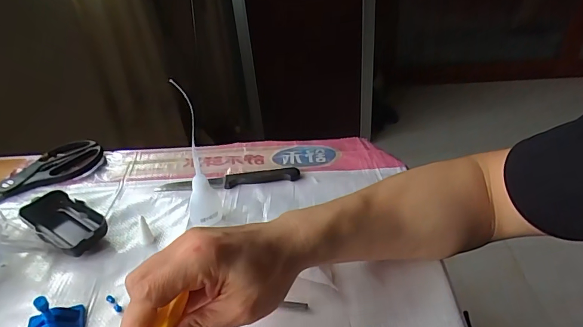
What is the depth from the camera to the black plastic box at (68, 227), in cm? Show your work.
Edge pixels: (33, 200), (95, 244)
Actual size across the view ≈ 8.4 cm
Size in the image = sqrt((95 - 33)^2 + (244 - 200)^2) = 76 px
Focal length ≈ 400 px
Distance from the camera = focal length * actual size / size in the image = 400 * 8.4 / 76 = 44.2 cm
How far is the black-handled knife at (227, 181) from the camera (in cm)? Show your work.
Edge pixels: (154, 191), (300, 172)
Actual size across the view ≈ 18.3 cm
Size in the image = sqrt((300 - 154)^2 + (191 - 172)^2) = 147 px
Distance from the camera = focal length * actual size / size in the image = 400 * 18.3 / 147 = 49.8 cm
